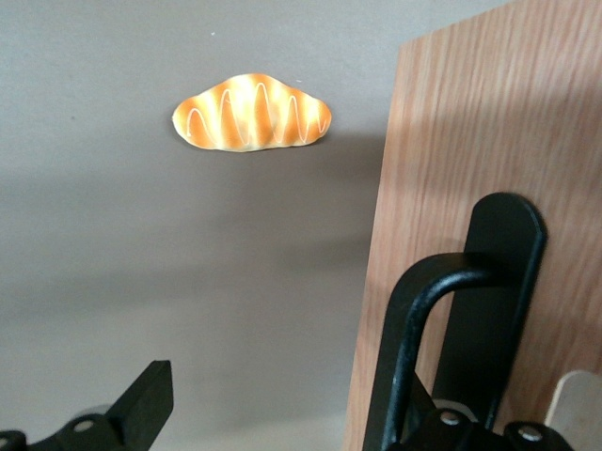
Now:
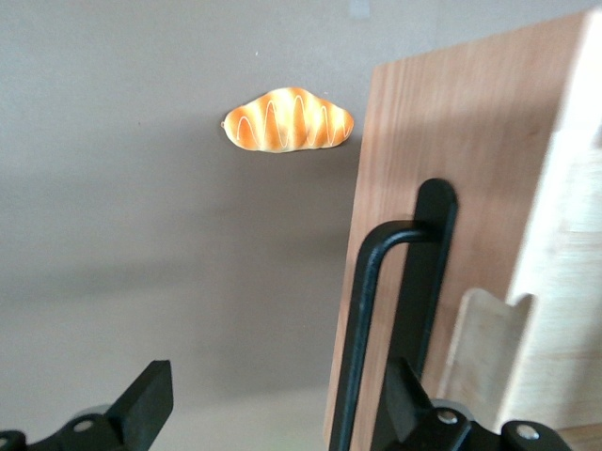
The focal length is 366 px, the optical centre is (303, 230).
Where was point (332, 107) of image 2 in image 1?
[304, 97]
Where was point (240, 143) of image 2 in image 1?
[192, 140]
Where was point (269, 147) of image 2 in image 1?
[228, 146]
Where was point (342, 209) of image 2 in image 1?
[322, 217]
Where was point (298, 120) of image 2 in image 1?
[261, 113]
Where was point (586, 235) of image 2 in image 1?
out of view
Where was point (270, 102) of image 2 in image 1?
[226, 92]
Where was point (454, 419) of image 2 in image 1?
on the gripper
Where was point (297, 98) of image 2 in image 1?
[259, 86]
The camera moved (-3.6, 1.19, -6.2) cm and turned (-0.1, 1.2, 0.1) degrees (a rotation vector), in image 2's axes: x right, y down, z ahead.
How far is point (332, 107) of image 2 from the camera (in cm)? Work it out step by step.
In image 1: (304, 97)
Lens distortion: small
With the camera's turn undone = (304, 97) rotated by (0.1, -1.2, -0.1) degrees = (296, 96)
Parallax in x = 296 − 332 = -36 px
Pixels from centre = 296 − 303 = -7 px
Depth = (focal length × move right − pixels from centre × move ahead) ÷ parallax = (366 × (-3.6) − (-7) × (-6.2)) ÷ (-36) = (-1317.6 − 43.4) ÷ (-36) = -1361 ÷ (-36) = 37.8 cm
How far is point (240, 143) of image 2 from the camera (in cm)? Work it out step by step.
In image 1: (192, 140)
Lens distortion: small
With the camera's turn undone = (192, 140) rotated by (0.1, -1.2, -0.1) degrees = (183, 139)
Parallax in x = 183 − 240 = -57 px
Pixels from centre = 183 − 303 = -120 px
Depth = (focal length × move right − pixels from centre × move ahead) ÷ parallax = (366 × (-3.6) − (-120) × (-6.2)) ÷ (-57) = (-1317.6 − 744) ÷ (-57) = -2061.6 ÷ (-57) = 36.2 cm
